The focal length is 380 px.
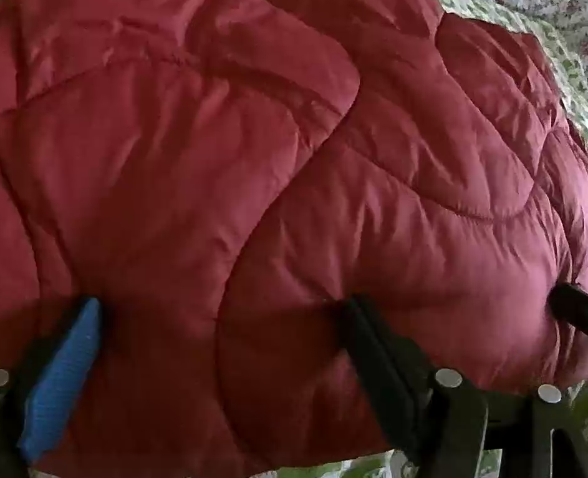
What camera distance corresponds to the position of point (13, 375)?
2.43 inches

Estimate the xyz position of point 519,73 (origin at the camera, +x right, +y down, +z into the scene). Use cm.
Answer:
(16.9, -11.0, 22.6)

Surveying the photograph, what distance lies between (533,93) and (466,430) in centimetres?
25.1

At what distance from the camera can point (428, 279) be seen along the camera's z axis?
125 mm

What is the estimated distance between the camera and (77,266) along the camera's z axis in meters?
0.101

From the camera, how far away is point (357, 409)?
10.8 cm

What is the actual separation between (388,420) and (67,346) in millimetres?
76

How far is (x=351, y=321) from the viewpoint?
0.346 feet

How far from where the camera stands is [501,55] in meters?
0.230

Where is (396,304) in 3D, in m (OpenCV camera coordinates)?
(0.034, 0.022, 0.124)

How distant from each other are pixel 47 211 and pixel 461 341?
0.467 feet

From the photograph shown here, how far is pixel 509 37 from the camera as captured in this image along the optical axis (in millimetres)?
254

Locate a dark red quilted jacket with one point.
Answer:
(216,163)

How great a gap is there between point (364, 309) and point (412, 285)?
0.027 meters

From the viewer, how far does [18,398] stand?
5.8 cm
